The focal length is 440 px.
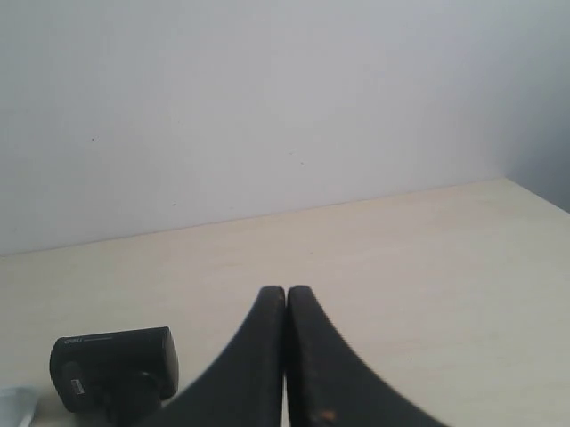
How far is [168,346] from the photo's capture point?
362 millimetres

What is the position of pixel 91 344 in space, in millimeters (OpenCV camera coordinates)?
(-154, 119, 355)

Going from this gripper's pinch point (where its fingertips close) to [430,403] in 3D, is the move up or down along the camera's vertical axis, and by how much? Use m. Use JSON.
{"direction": "down", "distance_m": 0.121}

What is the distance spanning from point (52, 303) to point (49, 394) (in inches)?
6.23

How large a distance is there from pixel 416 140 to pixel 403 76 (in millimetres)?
97

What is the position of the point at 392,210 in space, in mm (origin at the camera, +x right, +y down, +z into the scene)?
(155, 20, 627)

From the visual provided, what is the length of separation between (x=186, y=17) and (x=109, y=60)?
0.112 m

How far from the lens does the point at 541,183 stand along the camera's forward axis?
26.95 inches

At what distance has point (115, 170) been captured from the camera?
0.617 metres

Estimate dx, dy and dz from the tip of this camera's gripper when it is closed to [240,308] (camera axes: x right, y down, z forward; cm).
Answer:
(-4.7, 8.5, 34.7)

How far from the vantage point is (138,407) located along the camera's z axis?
0.317m

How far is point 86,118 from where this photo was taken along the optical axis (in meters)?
0.583

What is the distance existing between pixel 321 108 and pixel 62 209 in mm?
395

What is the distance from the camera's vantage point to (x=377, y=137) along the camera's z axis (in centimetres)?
62.7

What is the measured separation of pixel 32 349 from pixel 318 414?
0.486m

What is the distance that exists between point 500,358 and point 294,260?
248 millimetres

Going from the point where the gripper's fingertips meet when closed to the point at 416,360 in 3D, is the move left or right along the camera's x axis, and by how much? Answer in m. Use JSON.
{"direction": "right", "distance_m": 0.109}

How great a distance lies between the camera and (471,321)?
402mm

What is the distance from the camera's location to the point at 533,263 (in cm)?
46.8

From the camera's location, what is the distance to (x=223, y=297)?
488 millimetres

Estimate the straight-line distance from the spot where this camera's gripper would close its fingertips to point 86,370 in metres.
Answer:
0.300

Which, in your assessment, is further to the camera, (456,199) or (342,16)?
(456,199)

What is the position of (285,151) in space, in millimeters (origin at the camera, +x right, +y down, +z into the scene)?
(2, -64, 625)

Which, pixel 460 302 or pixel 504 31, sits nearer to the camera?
pixel 460 302

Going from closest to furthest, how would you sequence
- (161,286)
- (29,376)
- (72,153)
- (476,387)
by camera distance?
1. (476,387)
2. (29,376)
3. (161,286)
4. (72,153)

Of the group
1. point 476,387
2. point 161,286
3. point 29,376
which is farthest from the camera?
point 161,286

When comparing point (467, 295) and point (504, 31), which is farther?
point (504, 31)
